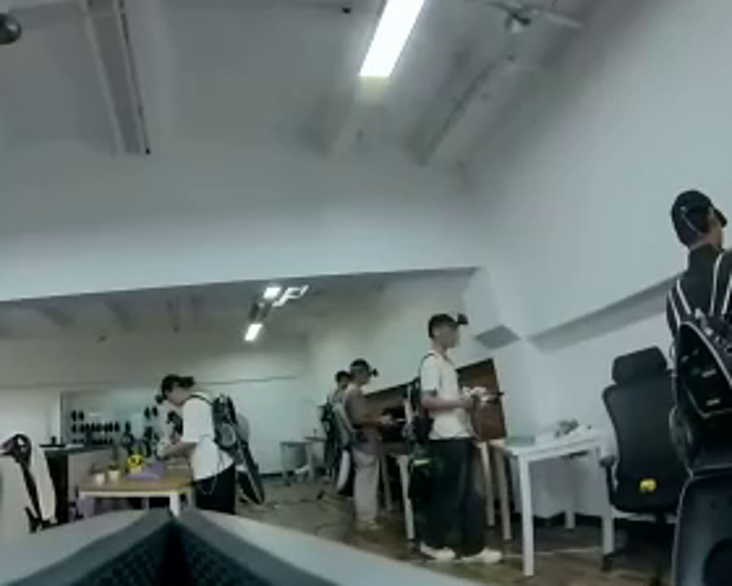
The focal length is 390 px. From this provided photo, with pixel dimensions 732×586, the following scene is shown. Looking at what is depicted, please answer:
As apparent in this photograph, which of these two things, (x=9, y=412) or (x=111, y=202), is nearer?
(x=111, y=202)

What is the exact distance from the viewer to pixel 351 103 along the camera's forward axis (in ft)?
9.39

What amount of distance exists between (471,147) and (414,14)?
1958mm

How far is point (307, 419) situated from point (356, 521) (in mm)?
1837

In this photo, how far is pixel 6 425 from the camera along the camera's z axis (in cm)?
343.1

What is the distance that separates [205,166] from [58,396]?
365.6cm

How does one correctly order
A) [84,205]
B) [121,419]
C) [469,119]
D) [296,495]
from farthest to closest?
[296,495] > [121,419] > [469,119] > [84,205]

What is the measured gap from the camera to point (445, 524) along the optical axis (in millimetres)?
2704

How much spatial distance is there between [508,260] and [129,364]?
452.6 cm

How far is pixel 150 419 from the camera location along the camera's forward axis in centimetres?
442.7

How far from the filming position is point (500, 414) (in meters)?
3.75

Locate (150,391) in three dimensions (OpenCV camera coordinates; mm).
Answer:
(-2722, 1308, 4511)

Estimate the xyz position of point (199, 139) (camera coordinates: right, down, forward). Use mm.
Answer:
(-1285, -1316, 3003)

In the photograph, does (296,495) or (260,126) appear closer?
(260,126)

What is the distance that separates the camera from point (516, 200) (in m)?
3.37

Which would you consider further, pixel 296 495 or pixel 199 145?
pixel 296 495

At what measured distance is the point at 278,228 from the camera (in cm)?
300.8

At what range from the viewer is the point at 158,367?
15.402 feet

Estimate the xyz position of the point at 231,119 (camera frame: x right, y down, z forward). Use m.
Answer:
(-0.984, -1.431, 2.958)

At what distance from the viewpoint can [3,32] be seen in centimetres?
104.6

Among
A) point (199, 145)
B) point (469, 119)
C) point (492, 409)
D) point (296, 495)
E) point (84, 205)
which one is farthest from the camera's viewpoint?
point (296, 495)

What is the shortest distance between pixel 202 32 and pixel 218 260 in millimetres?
1573

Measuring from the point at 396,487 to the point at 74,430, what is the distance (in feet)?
13.56
